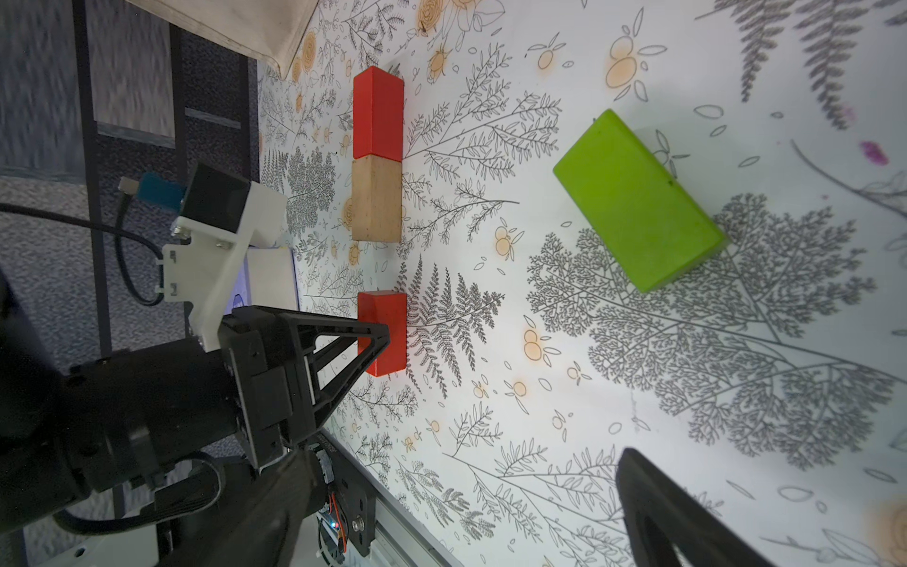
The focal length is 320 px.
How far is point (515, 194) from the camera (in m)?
0.19
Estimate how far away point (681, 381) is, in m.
0.13
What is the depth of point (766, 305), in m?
0.11
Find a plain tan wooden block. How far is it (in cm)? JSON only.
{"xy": [377, 200], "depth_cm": 24.5}
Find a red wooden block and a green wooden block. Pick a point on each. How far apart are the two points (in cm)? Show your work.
Red wooden block: pixel (377, 116), depth ≈ 23.9 cm
Green wooden block: pixel (637, 200), depth ≈ 11.6 cm
Offset in the image plane ≈ 15.5 cm
Depth offset = 23.9 - 11.6 = 12.3 cm
Distance = sqrt(offset in the image plane^2 + depth offset^2) = sqrt(15.5^2 + 12.3^2) = 19.8 cm
